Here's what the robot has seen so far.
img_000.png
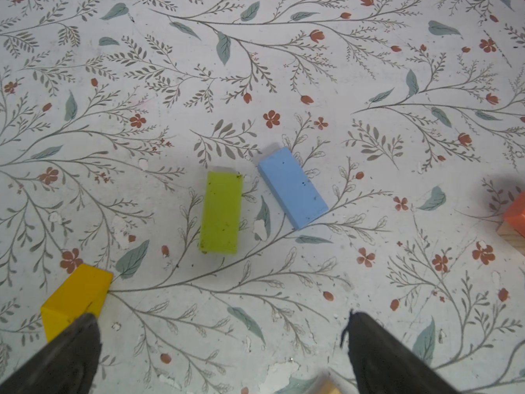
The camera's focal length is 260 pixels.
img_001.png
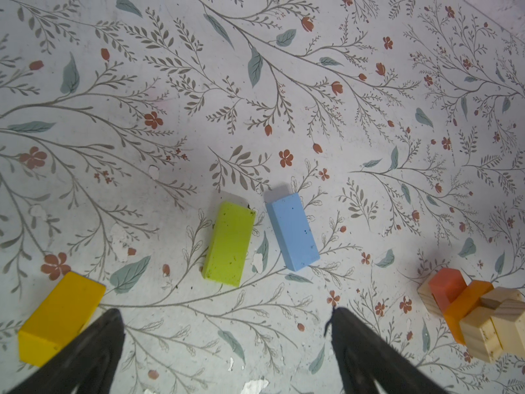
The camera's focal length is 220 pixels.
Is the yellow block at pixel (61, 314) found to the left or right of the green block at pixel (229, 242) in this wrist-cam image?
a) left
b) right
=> a)
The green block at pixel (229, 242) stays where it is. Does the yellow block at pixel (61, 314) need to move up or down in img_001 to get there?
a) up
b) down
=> a)
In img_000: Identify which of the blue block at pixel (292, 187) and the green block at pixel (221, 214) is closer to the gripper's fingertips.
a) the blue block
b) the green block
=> b)
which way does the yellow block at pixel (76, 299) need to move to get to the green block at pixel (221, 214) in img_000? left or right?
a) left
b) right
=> b)
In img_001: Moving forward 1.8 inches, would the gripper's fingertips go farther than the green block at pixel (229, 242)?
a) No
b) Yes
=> a)
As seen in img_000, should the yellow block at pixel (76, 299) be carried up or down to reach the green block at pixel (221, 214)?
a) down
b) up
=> b)
